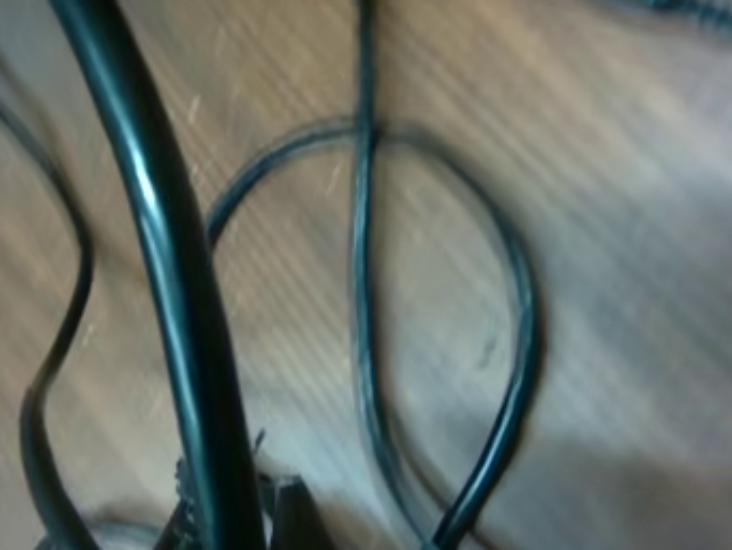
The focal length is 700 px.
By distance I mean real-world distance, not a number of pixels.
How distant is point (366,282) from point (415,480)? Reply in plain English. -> The actual distance between point (415,480) and point (366,282) is close to 4.8 centimeters.
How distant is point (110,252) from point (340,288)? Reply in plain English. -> The actual distance between point (340,288) and point (110,252) is close to 8.4 centimeters.
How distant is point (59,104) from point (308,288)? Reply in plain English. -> The actual distance between point (308,288) and point (59,104) is close to 12.1 centimeters.
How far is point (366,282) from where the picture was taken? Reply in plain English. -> As far as I can tell, point (366,282) is 17.6 centimeters from the camera.
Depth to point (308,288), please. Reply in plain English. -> The camera's distance to point (308,288) comes out to 18.3 centimeters.
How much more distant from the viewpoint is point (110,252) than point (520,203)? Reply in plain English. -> Subtracting the depth of point (520,203) from that of point (110,252) gives 5.4 centimeters.
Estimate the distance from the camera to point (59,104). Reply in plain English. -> The camera sees point (59,104) at a depth of 23.0 centimeters.
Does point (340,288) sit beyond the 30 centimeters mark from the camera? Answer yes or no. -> No
